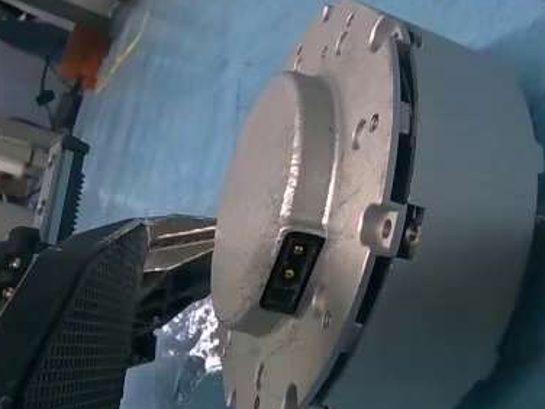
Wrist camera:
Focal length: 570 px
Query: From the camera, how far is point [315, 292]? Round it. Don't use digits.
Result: Ten centimetres
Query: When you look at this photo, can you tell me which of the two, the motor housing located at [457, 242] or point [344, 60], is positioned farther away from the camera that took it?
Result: Point [344, 60]
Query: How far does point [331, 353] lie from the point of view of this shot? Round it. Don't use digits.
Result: Nine centimetres
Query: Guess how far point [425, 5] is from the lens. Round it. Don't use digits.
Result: Seventeen centimetres
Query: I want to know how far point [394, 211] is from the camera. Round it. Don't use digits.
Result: Nine centimetres
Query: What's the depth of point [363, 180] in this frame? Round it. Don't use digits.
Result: Nine centimetres
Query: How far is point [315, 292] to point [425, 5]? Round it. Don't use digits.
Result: Eleven centimetres
